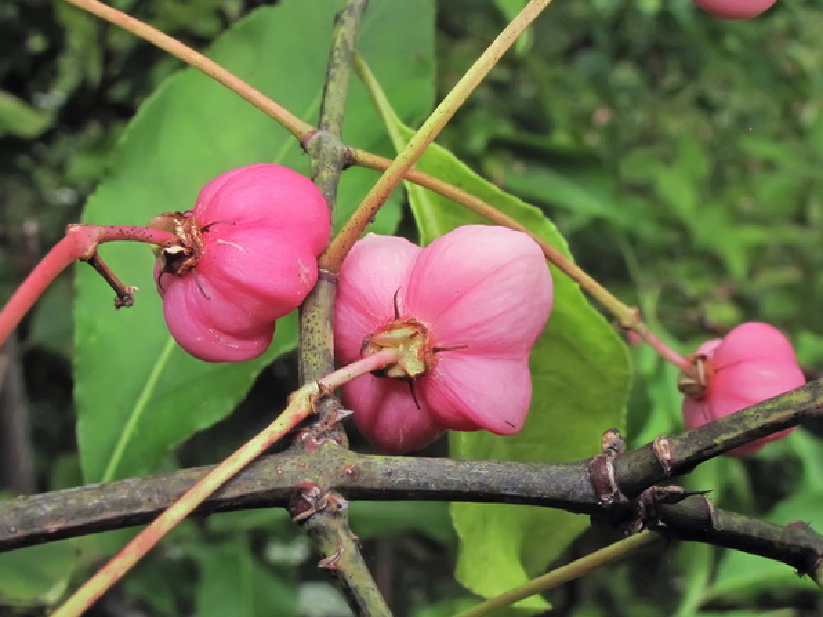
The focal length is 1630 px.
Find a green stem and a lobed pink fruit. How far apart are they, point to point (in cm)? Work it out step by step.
Green stem: pixel (173, 519), depth ≈ 8.2 cm
Lobed pink fruit: pixel (449, 330), depth ≈ 9.6 cm
Gap across the image ≈ 1.7 cm
Depth gap = 9.6 - 8.2 = 1.4 cm
Total distance = sqrt(gap across the image^2 + depth gap^2) = sqrt(1.7^2 + 1.4^2) = 2.2 cm
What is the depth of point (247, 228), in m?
0.094
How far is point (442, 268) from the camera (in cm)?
9.6
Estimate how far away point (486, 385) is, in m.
0.097
